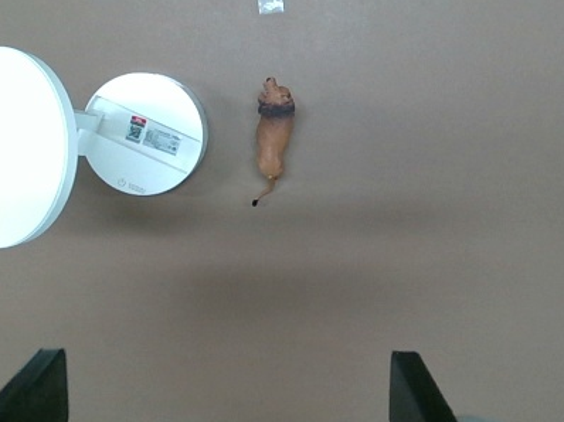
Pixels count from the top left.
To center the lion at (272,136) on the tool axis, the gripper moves 1.7 cm to the right and 5.0 cm up.
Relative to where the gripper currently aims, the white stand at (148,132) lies 10.3 cm to the left and 5.3 cm up.
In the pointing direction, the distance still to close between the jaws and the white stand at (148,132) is 36.9 cm.
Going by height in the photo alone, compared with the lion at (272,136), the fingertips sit lower.
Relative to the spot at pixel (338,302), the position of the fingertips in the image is lower.
